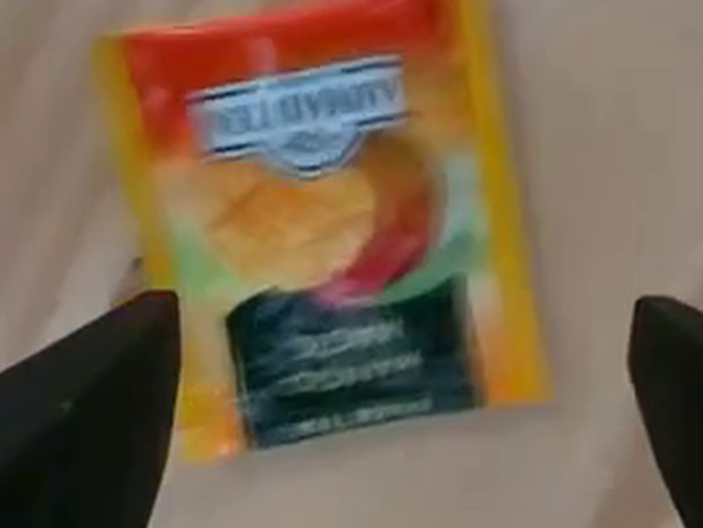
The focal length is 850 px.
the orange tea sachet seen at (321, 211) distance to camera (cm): 14
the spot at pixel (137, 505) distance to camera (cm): 9
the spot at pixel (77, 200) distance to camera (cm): 14
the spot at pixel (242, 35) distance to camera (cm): 13
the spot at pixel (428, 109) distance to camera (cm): 14
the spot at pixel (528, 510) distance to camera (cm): 17
